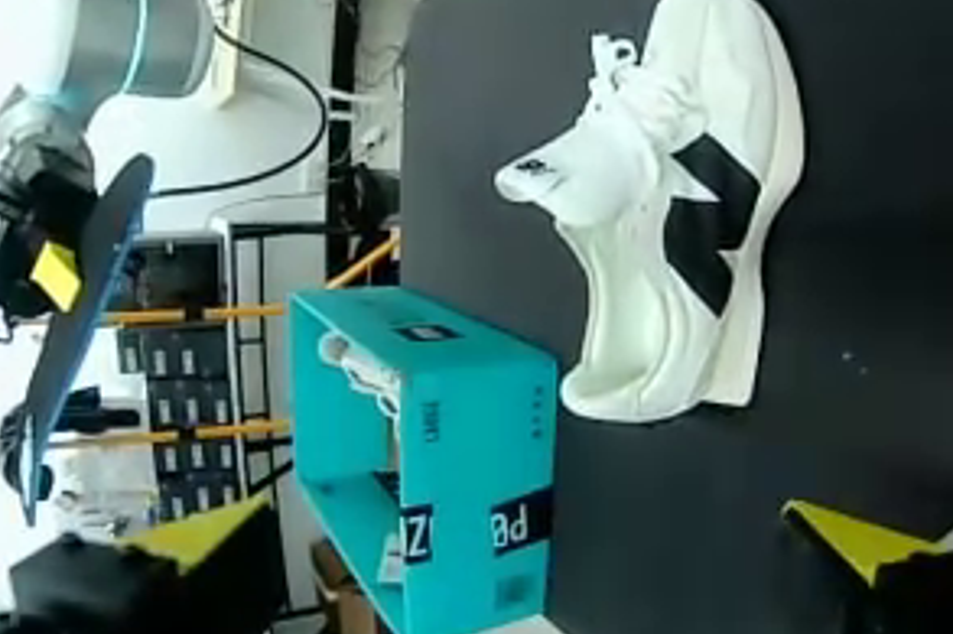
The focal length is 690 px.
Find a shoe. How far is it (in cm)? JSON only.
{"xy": [674, 173], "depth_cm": 38.9}
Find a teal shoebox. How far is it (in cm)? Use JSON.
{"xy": [434, 499], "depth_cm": 57.0}
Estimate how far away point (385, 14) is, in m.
3.037
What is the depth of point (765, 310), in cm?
42.4
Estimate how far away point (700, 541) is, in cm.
47.7
